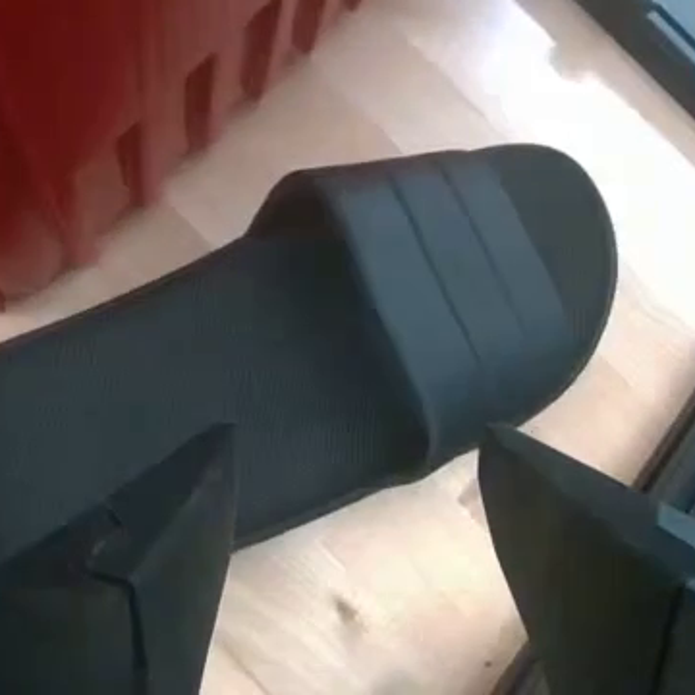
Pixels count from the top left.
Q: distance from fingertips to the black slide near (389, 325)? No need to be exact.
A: roughly 0.09 m
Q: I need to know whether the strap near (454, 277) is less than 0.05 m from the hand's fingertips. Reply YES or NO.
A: NO
